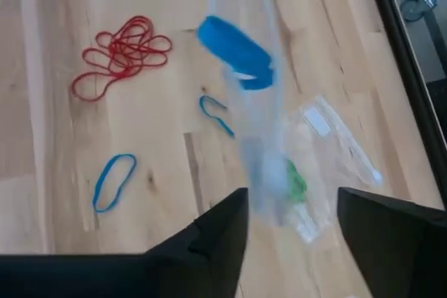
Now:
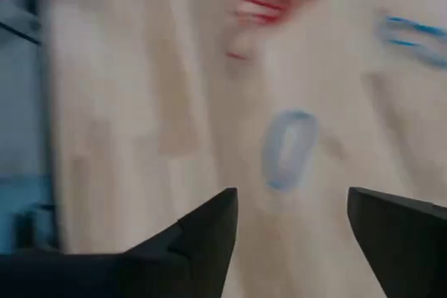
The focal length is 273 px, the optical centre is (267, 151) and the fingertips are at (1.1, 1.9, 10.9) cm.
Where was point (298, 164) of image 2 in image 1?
[118, 192]
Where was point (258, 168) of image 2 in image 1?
[86, 194]
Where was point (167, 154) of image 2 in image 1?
out of view
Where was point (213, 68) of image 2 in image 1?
[60, 105]
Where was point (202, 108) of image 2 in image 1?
[42, 138]
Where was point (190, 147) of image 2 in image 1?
[27, 180]
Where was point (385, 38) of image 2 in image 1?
[201, 111]
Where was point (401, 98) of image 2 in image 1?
[203, 153]
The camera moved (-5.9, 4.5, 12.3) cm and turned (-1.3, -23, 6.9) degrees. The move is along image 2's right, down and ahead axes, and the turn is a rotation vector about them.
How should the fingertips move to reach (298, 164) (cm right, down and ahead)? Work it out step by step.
Match in image 1: (118, 192)
Lens distortion: small
Corrected for the turn = (118, 192) rotated by (1.3, 23, -6.9) degrees = (245, 191)
Parallax in x = 245 - 298 = -53 px
Pixels from centre = 245 - 267 = -22 px
Depth = (focal length · move right - pixels from centre · move ahead) / parallax = (273 · (-5.9) - (-22) · 12.3) / (-53) = (-1610.7 - (-270.6)) / (-53) = -1340.1 / (-53) = 25.3 cm
Right of the camera = (x - centre x) · depth / focal length = (298 - 267) · 25.3 / 273 = 2.9 cm
Down from the camera = (y - centre y) · depth / focal length = (164 - 151) · 25.3 / 273 = 1.2 cm
From the fingertips = (right, down, depth) - fingertips = (2.9, 1.2, 25.3) - (1.1, 1.9, 10.9) = (1.8, -0.7, 14.4) cm
Between the fingers? no
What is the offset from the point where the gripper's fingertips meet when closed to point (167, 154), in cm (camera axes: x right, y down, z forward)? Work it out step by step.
Match in image 1: out of view, so can't triangulate
Depth by eye ≈ 29.2 cm
Right of the camera = (x - centre x) · depth / focal length = (167 - 267) · 29.2 / 273 = -10.7 cm
Down from the camera = (y - centre y) · depth / focal length = (154 - 151) · 29.2 / 273 = 0.3 cm
From the fingertips = (right, down, depth) - fingertips = (-10.7, 0.3, 29.2) - (1.1, 1.9, 10.9) = (-11.8, -1.6, 18.3) cm
Between the fingers? no
